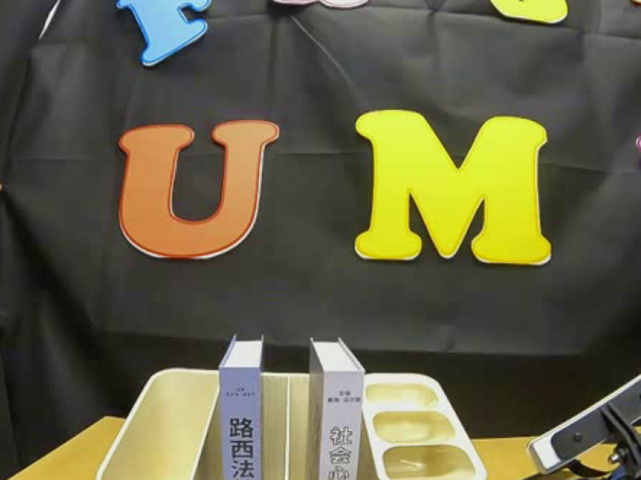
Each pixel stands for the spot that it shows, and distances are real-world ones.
The straight-line distance between the point at (298, 175) and the point at (36, 311) is 57.8 cm.
The straight-line distance between the point at (515, 203) and the point at (15, 302) is 94.6 cm.
The straight-line distance between the point at (204, 404) and the point at (51, 230) is 51.5 cm.
